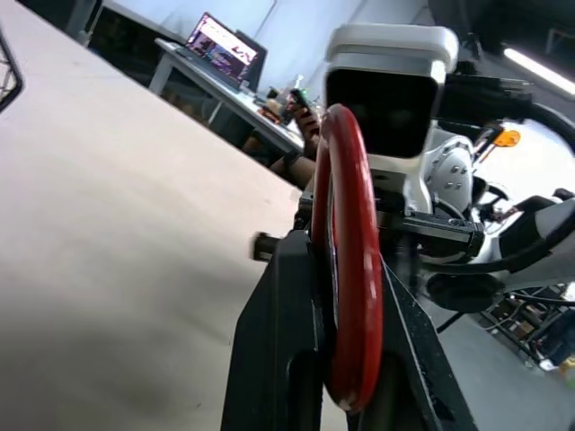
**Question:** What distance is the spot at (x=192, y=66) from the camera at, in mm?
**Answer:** roughly 1304 millimetres

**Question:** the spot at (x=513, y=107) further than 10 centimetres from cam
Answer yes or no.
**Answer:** yes

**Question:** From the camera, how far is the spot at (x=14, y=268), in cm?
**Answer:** roughly 17.7 centimetres

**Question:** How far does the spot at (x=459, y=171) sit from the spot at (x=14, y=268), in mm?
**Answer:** roughly 264 millimetres

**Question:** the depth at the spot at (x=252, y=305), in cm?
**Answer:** roughly 6.9 centimetres

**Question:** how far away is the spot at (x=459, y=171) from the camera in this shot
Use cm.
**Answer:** roughly 23.7 centimetres

